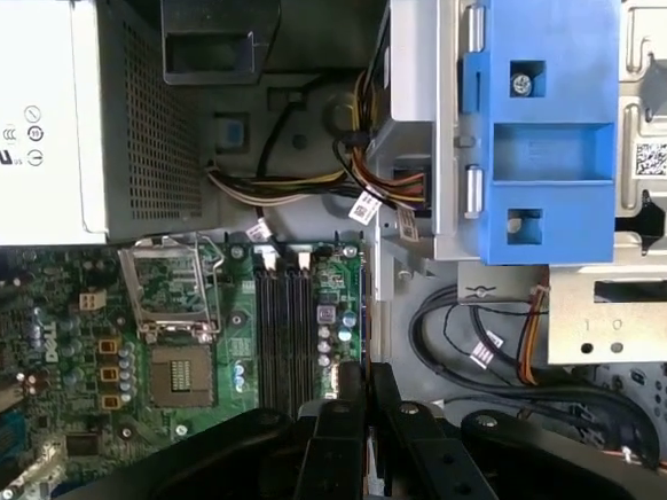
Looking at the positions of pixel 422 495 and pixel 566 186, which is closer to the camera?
pixel 422 495

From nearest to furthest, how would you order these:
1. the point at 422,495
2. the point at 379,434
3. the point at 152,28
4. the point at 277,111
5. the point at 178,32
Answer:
the point at 422,495
the point at 379,434
the point at 178,32
the point at 152,28
the point at 277,111

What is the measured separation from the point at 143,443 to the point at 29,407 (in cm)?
7.9

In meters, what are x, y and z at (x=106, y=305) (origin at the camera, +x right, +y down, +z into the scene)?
(-0.147, 0.036, 0.291)

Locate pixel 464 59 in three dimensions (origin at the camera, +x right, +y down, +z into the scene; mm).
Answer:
(40, -59, 139)

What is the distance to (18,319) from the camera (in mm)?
291

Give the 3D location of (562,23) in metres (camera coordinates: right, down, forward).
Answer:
(0.067, -0.067, 0.132)

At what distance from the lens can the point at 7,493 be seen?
0.30 m

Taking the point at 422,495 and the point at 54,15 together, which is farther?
the point at 54,15

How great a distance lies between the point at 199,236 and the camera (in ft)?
0.87

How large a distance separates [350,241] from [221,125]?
11.2 cm

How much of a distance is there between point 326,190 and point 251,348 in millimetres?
113

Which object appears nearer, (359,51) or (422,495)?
(422,495)

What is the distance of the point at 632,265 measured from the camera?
0.482ft

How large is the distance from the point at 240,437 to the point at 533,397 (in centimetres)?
24.1

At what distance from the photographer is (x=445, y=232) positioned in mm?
139

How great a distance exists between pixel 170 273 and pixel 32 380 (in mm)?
116

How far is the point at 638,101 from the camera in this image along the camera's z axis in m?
0.14

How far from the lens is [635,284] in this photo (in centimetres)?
14.9

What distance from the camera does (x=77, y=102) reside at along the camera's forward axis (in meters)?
0.14

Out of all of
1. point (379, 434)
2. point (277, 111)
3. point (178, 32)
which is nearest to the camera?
point (379, 434)

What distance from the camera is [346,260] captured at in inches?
11.50

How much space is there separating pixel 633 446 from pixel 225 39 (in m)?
0.28
